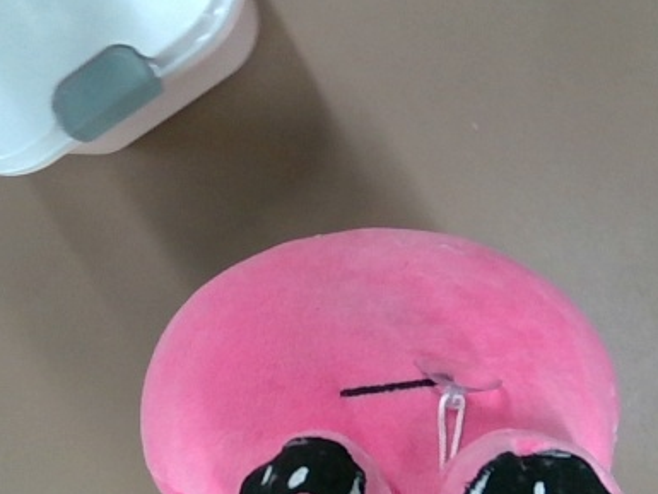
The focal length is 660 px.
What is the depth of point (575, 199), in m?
0.521
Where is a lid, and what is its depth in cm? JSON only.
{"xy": [23, 33], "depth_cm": 39.9}
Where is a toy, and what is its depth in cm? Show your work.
Location: (380, 385)
Opposite edges: (163, 492), (616, 428)
Size in pixels = √((616 - 163)² + (492 - 428)²) = 457 px
Real size ≈ 15.0 cm
Depth = focal length · real size / size in pixels = 660 · 15.0 / 457 = 21.7 cm
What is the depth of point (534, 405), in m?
0.202
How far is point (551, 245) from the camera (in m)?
0.529
